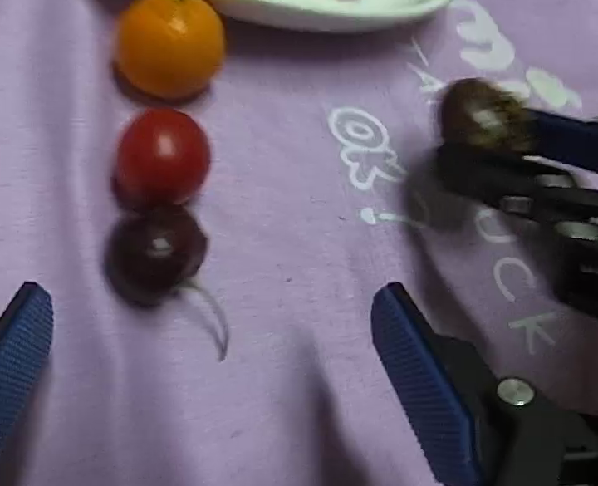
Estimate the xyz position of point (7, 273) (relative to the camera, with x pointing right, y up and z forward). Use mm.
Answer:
(-83, -12, 130)

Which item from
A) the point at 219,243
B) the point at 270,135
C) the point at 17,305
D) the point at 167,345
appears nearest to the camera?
the point at 17,305

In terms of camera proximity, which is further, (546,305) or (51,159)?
(546,305)

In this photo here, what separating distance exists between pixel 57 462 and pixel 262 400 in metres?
0.060

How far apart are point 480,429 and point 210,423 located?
81mm

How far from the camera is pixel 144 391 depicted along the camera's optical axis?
5.22 inches

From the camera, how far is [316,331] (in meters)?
0.162

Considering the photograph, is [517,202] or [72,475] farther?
[517,202]

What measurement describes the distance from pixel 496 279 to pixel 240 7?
0.489 feet

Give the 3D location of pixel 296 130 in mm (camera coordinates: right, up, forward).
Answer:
(-1, 44, 196)

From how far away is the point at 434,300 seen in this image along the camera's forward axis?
0.185 metres

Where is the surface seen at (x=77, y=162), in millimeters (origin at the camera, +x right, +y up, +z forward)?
(-72, 25, 153)

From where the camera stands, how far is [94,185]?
15.3 centimetres

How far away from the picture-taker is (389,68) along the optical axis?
0.767 ft

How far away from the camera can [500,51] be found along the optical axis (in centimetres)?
27.8

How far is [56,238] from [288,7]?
0.385 feet

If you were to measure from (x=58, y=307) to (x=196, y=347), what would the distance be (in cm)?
4.1

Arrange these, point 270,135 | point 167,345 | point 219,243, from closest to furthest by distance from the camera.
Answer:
point 167,345 < point 219,243 < point 270,135

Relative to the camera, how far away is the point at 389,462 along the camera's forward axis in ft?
0.493

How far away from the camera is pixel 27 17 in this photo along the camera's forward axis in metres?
0.169

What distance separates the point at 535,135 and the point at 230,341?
0.451 ft

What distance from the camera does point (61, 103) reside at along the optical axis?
15.9 centimetres
